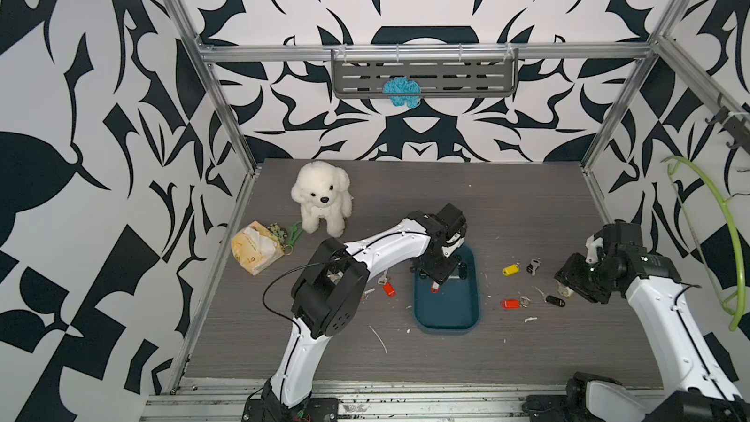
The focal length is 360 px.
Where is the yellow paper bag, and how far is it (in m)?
(256, 246), 0.959 m
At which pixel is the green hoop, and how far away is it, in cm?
(702, 170), 75.9 cm
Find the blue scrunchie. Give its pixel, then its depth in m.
(402, 91), 0.923 m
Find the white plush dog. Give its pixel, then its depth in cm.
(321, 190), 92.1 cm
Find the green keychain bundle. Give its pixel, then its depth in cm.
(286, 238), 103.3 cm
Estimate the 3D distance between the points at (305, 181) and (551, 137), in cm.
81.0
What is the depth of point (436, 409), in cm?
76.5
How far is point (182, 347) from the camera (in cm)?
88.7
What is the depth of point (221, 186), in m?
1.101
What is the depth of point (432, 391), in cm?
80.1
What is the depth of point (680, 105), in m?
0.883
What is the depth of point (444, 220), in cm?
76.6
